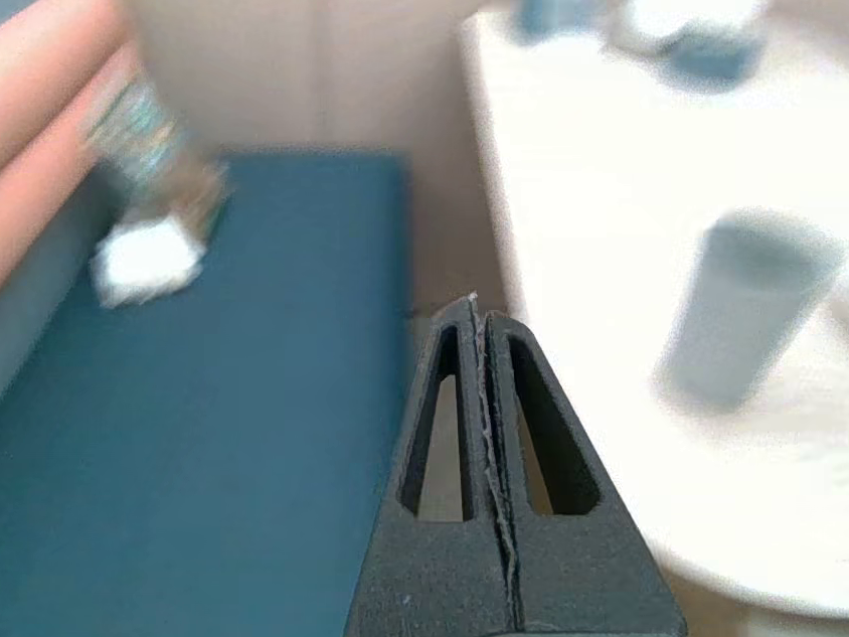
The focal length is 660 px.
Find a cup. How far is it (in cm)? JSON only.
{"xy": [743, 305], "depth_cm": 39.6}
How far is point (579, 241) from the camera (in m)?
0.630
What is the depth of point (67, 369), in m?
0.944
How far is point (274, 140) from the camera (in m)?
1.522
